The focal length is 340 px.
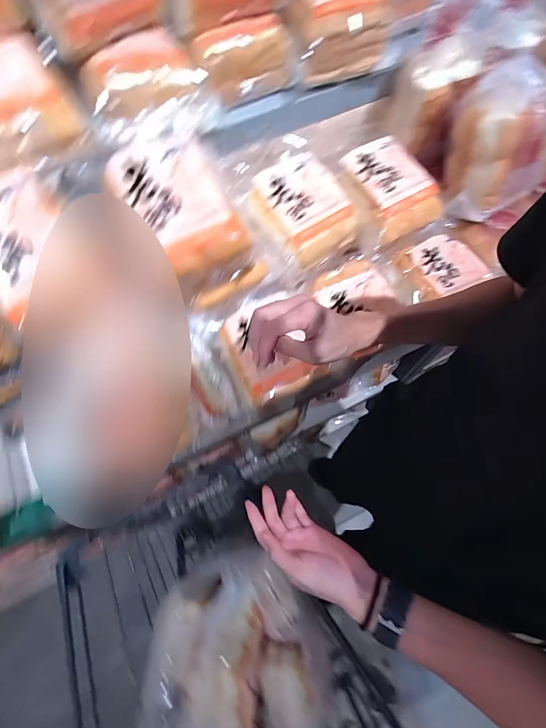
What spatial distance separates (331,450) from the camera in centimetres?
144.5

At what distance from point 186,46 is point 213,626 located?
37.77 inches

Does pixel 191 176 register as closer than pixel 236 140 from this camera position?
Yes

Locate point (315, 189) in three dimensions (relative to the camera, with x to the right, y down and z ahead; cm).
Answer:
(7.2, -29.7, 58.1)

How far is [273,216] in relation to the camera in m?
0.556

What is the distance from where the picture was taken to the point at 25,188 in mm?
404

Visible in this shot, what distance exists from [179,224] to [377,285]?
34.9 centimetres

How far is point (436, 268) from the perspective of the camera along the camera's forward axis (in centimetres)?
61.1

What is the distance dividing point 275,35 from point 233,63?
7.5 centimetres

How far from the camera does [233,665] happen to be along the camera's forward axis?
59.6 cm

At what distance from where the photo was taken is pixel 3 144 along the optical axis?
1.349 ft

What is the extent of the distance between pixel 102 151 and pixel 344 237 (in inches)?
15.01

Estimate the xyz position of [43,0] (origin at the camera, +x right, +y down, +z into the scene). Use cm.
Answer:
(-26.8, -42.4, 39.9)

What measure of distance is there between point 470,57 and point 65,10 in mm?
606

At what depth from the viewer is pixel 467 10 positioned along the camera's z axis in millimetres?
539

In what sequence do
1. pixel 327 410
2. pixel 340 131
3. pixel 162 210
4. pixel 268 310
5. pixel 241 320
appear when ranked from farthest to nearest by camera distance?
pixel 327 410, pixel 340 131, pixel 241 320, pixel 162 210, pixel 268 310

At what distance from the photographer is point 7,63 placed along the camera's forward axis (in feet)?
1.352

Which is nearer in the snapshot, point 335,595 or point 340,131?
point 335,595

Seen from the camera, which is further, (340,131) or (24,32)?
(340,131)

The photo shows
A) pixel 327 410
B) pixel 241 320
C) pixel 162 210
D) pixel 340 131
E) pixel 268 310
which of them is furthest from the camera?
pixel 327 410

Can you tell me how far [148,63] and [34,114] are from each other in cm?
15.9

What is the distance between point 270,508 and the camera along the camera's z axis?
1.499 feet

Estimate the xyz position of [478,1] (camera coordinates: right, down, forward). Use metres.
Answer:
(0.324, -0.572, 0.539)
